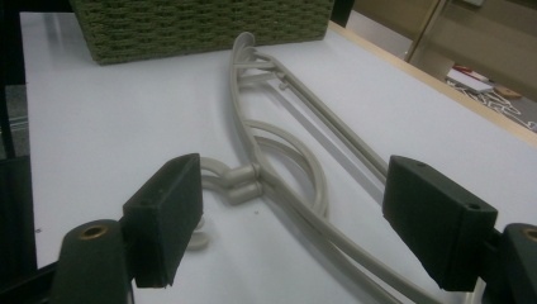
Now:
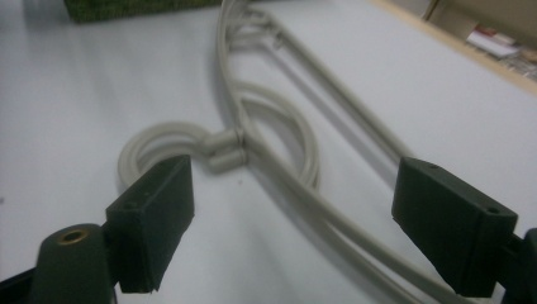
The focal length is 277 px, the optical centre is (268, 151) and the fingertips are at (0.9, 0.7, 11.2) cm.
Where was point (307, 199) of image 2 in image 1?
[318, 225]
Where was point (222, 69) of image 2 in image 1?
[235, 107]
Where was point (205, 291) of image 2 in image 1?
out of view
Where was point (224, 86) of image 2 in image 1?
[239, 124]
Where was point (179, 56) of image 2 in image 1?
[193, 95]
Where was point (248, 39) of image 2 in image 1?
[255, 81]
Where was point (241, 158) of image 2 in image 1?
[257, 191]
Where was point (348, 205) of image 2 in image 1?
[356, 233]
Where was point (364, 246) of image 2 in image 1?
[366, 265]
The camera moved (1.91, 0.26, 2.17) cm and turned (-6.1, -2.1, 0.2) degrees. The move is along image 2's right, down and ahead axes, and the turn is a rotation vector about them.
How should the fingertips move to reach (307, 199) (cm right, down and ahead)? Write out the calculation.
In image 1: (318, 225)
Lens distortion: small
With the camera's turn undone = (318, 225) rotated by (6.1, 2.1, -0.2) degrees = (328, 194)
Disparity in x = 328 - 307 = 21 px
Pixels from centre = 328 - 268 = 60 px
Depth = (focal length · move right - pixels from centre · move ahead) / disparity = (277 · 1.91 - 60 · 2.17) / 21 = (529.07 - 130.2) / 21 = 398.87 / 21 = 19.0 cm
Right of the camera = (x - centre x) · depth / focal length = (307 - 268) · 19.0 / 277 = 2.7 cm
Down from the camera = (y - centre y) · depth / focal length = (199 - 151) · 19.0 / 277 = 3.3 cm
From the fingertips = (right, down, depth) - fingertips = (2.7, 3.3, 19.0) - (0.9, 0.7, 11.2) = (1.8, 2.6, 7.8) cm
Between the fingers? no
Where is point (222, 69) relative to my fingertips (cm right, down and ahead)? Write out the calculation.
In image 1: (235, 107)
Lens distortion: small
With the camera's turn undone = (235, 107) rotated by (6.1, 2.1, -0.2) degrees = (244, 76)
Disparity in x = 244 - 222 = 22 px
Pixels from centre = 244 - 268 = -24 px
Depth = (focal length · move right - pixels from centre · move ahead) / disparity = (277 · 1.91 - (-24) · 2.17) / 22 = (529.07 - (-52.08)) / 22 = 581.15 / 22 = 26.4 cm
Right of the camera = (x - centre x) · depth / focal length = (222 - 268) · 26.4 / 277 = -4.4 cm
Down from the camera = (y - centre y) · depth / focal length = (69 - 151) · 26.4 / 277 = -7.8 cm
From the fingertips = (right, down, depth) - fingertips = (-4.4, -7.8, 26.4) - (0.9, 0.7, 11.2) = (-5.3, -8.5, 15.2) cm
Between the fingers? no
